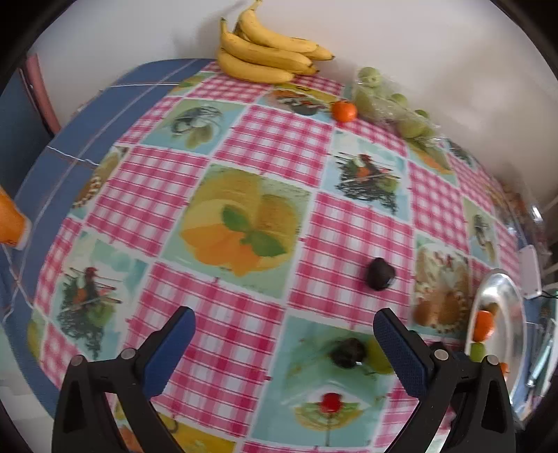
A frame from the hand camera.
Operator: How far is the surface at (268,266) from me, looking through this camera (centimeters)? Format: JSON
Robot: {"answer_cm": 18.2}
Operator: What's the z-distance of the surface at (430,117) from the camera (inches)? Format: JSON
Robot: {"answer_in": 11.3}
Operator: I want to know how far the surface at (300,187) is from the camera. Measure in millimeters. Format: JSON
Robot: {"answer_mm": 218}
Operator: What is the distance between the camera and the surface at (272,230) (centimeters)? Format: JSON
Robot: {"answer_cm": 19.6}
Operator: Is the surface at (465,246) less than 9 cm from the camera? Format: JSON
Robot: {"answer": false}
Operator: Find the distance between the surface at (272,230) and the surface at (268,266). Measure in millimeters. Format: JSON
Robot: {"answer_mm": 34}
